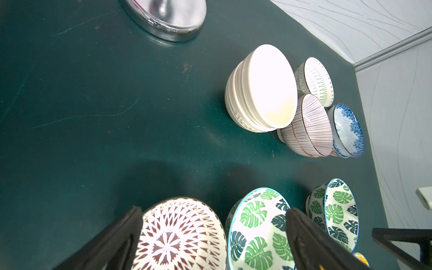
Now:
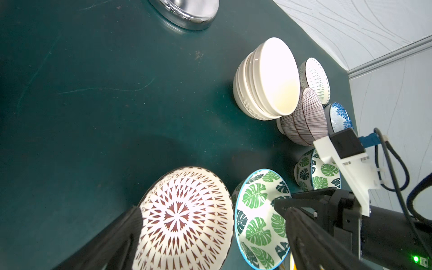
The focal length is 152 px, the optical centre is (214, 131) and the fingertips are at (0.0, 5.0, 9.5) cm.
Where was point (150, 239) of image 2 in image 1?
out of view
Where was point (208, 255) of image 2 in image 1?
out of view
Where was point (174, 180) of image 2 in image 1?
[161, 210]
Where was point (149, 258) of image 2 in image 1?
out of view
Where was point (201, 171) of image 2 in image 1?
[188, 201]
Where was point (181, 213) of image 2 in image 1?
[171, 243]
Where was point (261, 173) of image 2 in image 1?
[257, 192]
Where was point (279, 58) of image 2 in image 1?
[271, 66]
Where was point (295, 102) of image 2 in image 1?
[292, 114]
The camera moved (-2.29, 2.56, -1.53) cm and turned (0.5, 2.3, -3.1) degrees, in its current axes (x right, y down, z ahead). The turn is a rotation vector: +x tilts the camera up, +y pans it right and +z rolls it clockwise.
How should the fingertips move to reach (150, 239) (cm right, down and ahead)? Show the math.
Match in image 1: out of view, so can't triangulate
Estimated depth ~ 16.7 cm
Right of the camera ~ -7.0 cm
Down from the camera ~ 11.2 cm
From the fingertips = (right, down, depth) - fingertips = (-7.0, 11.2, 16.7) - (0.0, 5.0, 9.5) = (-7.0, 6.2, 7.2) cm
Is that point where the fingertips would close? no
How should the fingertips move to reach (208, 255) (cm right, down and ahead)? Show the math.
Match in image 1: out of view, so can't triangulate
Estimated depth ~ 17.3 cm
Right of the camera ~ -0.6 cm
Down from the camera ~ 13.3 cm
From the fingertips = (right, down, depth) - fingertips = (-0.6, 13.3, 17.3) - (0.0, 5.0, 9.5) = (-0.6, 8.3, 7.8) cm
Is that point where the fingertips would close? no
